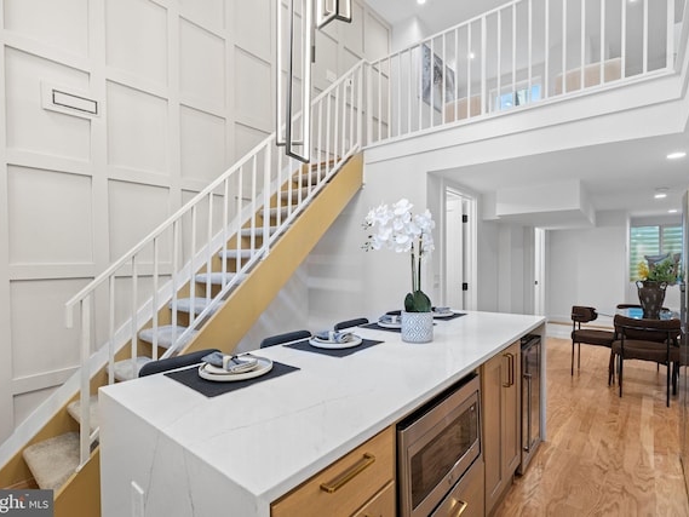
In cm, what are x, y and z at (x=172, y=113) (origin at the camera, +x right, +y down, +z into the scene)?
(-139, -118, 308)

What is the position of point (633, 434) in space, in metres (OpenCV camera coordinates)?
(2.15, 1.31, 2.71)

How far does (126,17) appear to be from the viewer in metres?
2.82

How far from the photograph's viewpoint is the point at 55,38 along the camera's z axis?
2.49 meters

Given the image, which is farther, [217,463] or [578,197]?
[578,197]

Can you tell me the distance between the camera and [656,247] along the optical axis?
7056mm

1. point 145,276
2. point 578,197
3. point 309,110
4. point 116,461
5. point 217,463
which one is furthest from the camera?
point 578,197

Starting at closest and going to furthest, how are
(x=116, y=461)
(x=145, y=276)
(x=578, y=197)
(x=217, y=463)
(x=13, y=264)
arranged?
(x=217, y=463) → (x=116, y=461) → (x=13, y=264) → (x=145, y=276) → (x=578, y=197)

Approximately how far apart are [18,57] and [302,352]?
2517 millimetres

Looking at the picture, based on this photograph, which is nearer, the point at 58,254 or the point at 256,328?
the point at 58,254

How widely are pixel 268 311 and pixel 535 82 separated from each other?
20.2ft

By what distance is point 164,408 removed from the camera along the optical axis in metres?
1.10

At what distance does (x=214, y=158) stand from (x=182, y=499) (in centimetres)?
301

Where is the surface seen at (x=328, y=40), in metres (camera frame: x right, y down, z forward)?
(-0.18, -2.65, 4.56)

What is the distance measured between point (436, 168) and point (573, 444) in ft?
7.77

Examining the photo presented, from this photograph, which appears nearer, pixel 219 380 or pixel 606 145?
pixel 219 380

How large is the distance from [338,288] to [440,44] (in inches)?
182

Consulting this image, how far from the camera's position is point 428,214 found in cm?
182

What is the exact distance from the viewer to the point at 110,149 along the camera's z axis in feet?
9.02

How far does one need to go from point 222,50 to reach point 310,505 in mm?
3712

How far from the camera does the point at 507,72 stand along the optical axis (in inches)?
268

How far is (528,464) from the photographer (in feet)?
7.57

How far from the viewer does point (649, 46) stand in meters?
6.13
